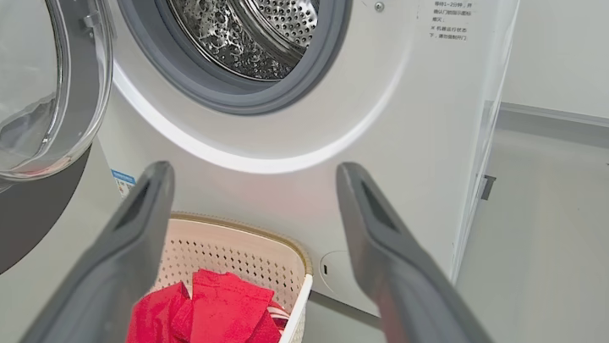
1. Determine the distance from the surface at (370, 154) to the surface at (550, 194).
55.4 cm
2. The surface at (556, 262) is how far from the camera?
69.0 cm
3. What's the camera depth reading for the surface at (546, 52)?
87.4 cm
